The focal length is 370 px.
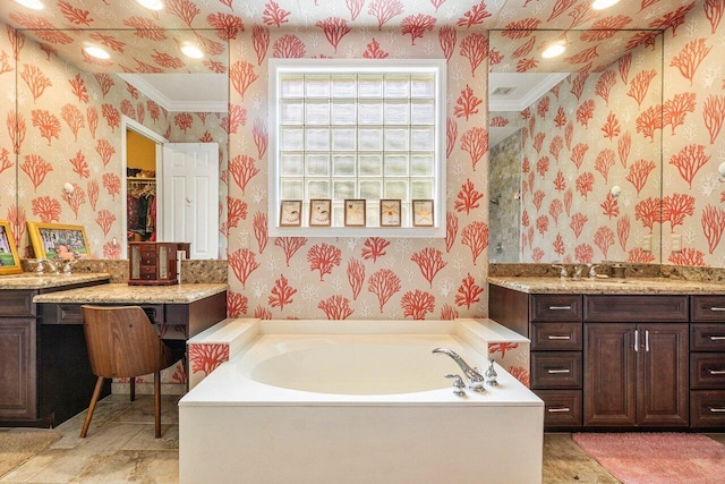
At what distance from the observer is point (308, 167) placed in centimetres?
257

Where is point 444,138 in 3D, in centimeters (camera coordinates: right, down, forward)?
(55, -69, 247)

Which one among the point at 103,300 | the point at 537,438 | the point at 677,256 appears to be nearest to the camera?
the point at 537,438

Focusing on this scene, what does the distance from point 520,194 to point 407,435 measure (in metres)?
1.79

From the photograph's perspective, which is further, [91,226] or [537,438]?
[91,226]

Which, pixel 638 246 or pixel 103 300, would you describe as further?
pixel 638 246

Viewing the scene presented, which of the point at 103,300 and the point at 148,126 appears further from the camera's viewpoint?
the point at 148,126

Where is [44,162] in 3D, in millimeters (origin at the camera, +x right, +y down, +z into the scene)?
(-2201, -549, 2541)

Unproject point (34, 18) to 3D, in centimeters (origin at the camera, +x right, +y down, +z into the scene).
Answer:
(-209, -142, 234)

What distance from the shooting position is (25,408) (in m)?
2.05

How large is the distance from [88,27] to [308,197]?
5.85 ft

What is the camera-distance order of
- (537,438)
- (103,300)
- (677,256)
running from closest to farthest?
(537,438) < (103,300) < (677,256)

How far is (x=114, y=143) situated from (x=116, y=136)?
0.16 feet

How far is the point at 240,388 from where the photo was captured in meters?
1.58

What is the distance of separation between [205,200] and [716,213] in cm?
320

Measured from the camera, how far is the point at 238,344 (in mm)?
2061

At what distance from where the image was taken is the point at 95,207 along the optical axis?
256 centimetres

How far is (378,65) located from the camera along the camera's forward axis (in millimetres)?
2467

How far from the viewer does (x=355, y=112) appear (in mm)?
2564

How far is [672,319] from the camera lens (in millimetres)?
2004

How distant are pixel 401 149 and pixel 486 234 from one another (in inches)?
32.6

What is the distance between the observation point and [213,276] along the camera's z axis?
251cm

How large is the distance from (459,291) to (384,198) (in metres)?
0.82
